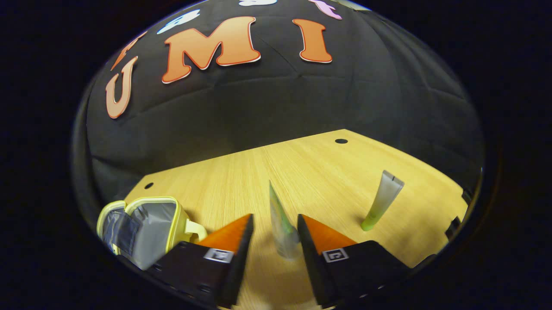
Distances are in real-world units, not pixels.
[INFO] Distance (pixel 228,116, pixel 384,193): 53.9 cm
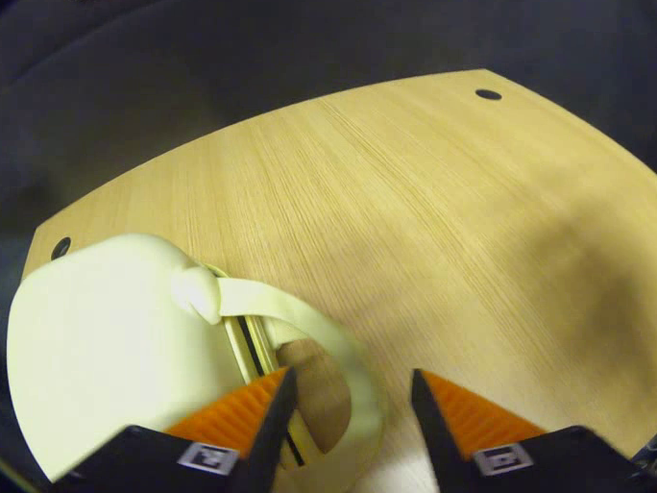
[INFO] Distance (the wooden table located at 470,211, pixel 182,310): 31.3 cm
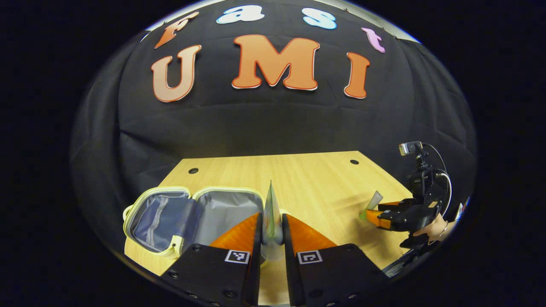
[INFO] Distance (pixel 253,163, the table located at 307,179): 29.6 cm
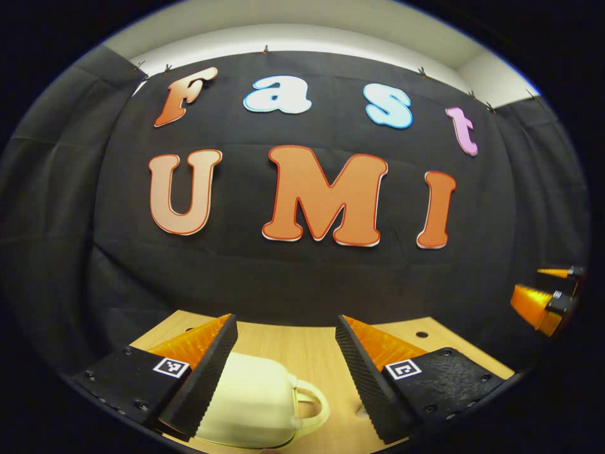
[INFO] Distance (the light wooden table located at 302,353, pixel 384,135): 89.4 cm
